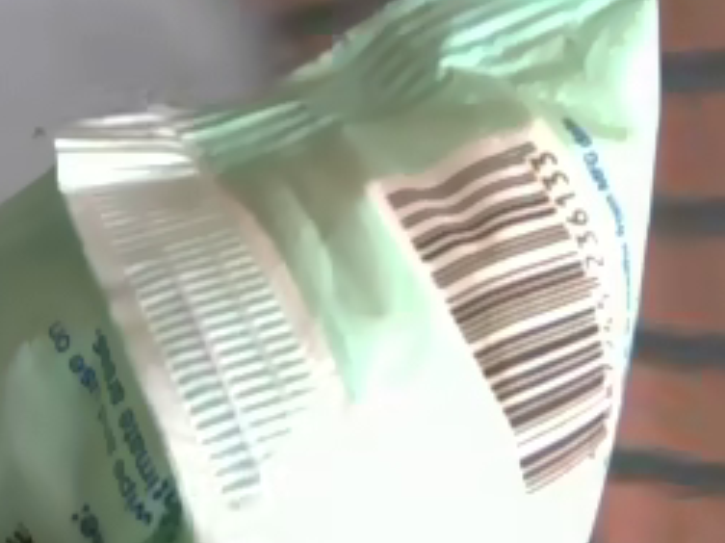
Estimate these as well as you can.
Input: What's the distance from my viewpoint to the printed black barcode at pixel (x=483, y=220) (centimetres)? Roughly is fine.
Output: 8 centimetres.
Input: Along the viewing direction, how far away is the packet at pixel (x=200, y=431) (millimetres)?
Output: 63 millimetres.
